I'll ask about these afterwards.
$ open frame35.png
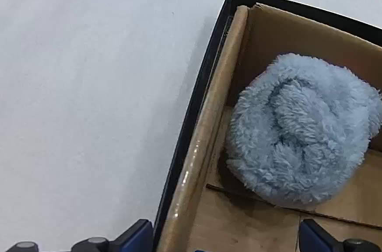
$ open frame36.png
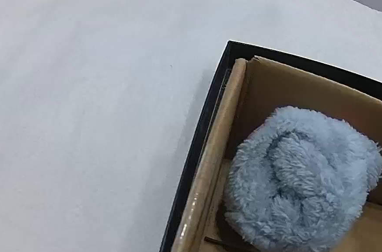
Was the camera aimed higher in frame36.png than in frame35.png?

yes

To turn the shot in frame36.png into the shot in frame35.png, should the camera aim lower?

yes

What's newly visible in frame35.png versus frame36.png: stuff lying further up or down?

down

